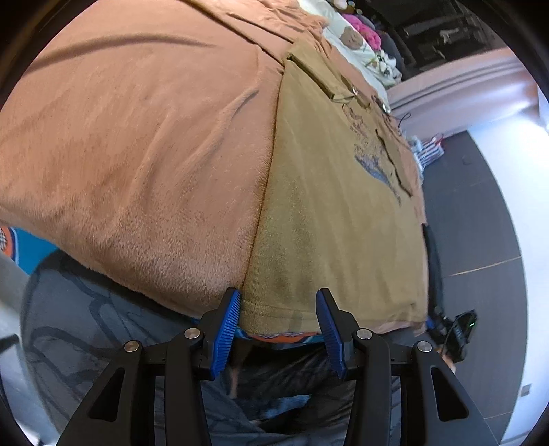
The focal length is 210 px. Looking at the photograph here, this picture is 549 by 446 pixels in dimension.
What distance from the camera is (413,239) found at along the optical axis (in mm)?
401

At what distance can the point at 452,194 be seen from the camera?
1279 mm

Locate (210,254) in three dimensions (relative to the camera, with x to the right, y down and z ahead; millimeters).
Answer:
(-35, 10, 110)

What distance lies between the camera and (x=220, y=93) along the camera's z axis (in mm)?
139

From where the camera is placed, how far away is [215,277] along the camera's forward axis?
0.111 meters

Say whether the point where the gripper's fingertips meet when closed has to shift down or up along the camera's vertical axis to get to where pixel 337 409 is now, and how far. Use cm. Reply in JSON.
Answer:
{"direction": "down", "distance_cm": 32.9}

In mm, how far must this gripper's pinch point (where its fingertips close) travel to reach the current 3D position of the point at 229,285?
31

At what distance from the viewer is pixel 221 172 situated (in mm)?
125

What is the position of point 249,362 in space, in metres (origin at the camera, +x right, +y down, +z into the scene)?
(-0.071, 0.344, 0.499)

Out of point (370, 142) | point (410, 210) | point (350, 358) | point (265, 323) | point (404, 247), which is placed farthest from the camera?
point (410, 210)

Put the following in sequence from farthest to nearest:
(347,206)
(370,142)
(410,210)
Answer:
(410,210) > (370,142) > (347,206)

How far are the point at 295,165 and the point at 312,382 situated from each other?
1.620 ft

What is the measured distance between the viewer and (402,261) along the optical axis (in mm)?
300

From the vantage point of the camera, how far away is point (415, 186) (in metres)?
0.678

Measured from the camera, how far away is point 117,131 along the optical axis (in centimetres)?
8.0

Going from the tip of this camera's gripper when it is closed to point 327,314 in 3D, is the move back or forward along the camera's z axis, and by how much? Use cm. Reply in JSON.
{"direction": "back", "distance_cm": 4.2}

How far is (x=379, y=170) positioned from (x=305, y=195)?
26.4 centimetres

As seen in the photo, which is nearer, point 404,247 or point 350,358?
point 350,358

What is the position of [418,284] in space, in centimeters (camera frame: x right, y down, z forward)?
(28.8, 9.6, 34.5)

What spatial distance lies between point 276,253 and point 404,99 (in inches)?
71.56

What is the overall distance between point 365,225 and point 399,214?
0.183 meters

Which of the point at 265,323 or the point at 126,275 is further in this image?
the point at 265,323

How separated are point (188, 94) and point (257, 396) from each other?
610 mm

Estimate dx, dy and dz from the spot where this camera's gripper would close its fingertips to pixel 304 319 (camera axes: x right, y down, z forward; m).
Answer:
(0.021, 0.025, 0.011)

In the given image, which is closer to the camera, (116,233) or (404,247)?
(116,233)

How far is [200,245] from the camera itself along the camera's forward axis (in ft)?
0.349

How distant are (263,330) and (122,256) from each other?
0.090 metres
